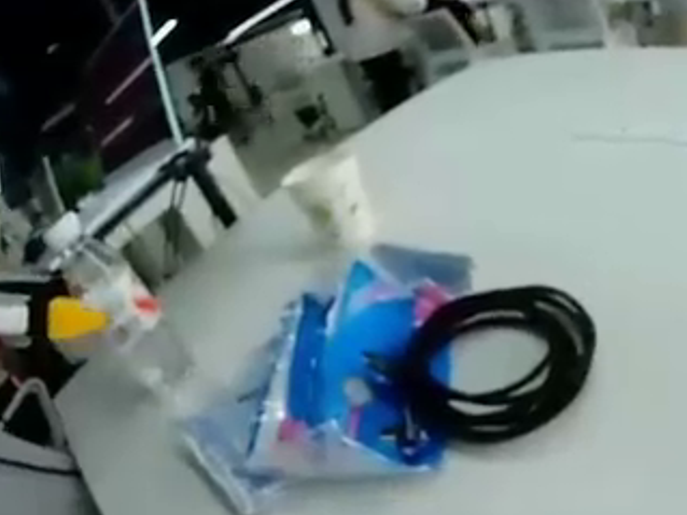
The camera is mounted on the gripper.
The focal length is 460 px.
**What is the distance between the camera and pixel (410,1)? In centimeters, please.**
Depth: 285.9 centimeters.

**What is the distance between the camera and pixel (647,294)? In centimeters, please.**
Depth: 23.1 centimeters.

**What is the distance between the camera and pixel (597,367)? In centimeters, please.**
Depth: 20.5 centimeters.

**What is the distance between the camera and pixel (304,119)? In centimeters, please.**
Depth: 436.3 centimeters.

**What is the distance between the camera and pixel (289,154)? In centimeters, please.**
Depth: 422.1 centimeters.

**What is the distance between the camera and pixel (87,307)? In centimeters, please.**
Depth: 30.8 centimeters.

